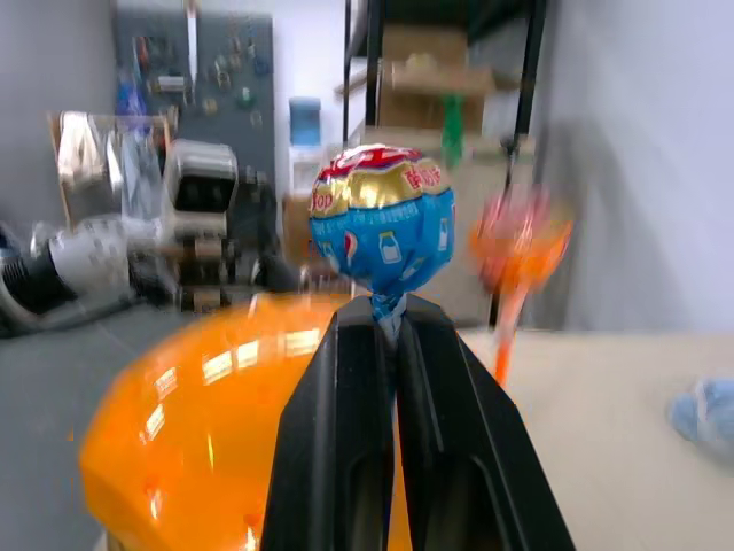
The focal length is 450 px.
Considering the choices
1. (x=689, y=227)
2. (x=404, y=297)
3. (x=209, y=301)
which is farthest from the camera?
(x=689, y=227)

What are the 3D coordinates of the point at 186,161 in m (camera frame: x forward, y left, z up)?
(0.276, 0.107, 0.069)

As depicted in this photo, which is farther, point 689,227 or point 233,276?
point 689,227

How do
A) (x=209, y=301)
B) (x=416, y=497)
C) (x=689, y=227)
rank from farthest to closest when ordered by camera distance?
(x=689, y=227) → (x=209, y=301) → (x=416, y=497)

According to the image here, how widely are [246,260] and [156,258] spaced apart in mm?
59

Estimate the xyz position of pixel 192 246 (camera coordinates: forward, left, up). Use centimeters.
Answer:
(29.6, 11.1, 1.8)

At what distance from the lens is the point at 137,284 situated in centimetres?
30.8

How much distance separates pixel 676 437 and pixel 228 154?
49.3cm

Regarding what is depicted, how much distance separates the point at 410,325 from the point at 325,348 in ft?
0.05

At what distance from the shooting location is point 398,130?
0.93 metres

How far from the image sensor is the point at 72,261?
0.31 meters

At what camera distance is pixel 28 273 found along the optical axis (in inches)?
12.59

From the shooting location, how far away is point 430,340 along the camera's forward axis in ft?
0.26

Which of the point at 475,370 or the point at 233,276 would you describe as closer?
the point at 475,370

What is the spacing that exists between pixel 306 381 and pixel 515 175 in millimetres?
962

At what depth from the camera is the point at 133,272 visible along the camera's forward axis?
1.013 feet

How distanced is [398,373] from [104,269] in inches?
11.75

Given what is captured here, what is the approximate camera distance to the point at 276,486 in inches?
2.37

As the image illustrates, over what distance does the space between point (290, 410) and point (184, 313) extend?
0.827 feet

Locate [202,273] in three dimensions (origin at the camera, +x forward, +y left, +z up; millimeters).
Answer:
(300, 105, 0)

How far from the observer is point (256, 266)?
311 millimetres

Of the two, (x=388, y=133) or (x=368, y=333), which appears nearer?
(x=368, y=333)

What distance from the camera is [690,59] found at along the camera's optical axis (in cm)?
81.3
